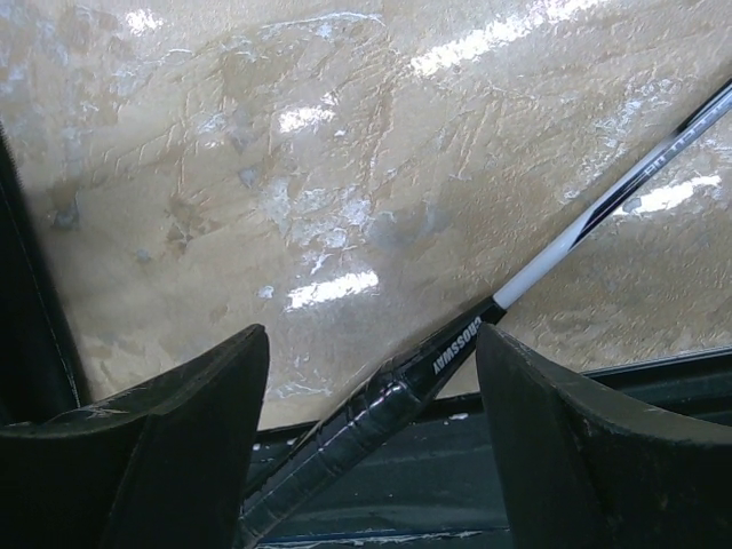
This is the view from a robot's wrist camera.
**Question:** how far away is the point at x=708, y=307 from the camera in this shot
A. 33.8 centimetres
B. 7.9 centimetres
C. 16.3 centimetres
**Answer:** C. 16.3 centimetres

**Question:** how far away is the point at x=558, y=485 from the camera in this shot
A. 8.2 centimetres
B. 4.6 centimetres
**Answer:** A. 8.2 centimetres

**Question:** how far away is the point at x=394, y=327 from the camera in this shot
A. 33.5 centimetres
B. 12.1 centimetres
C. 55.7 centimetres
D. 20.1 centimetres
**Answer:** D. 20.1 centimetres

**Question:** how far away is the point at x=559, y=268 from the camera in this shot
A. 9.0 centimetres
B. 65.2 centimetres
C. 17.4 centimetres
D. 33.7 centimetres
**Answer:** C. 17.4 centimetres

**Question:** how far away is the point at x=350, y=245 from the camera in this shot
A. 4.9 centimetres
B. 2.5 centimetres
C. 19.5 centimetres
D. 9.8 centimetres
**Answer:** C. 19.5 centimetres

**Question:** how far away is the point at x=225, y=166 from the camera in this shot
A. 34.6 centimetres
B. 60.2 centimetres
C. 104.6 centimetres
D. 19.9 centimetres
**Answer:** D. 19.9 centimetres

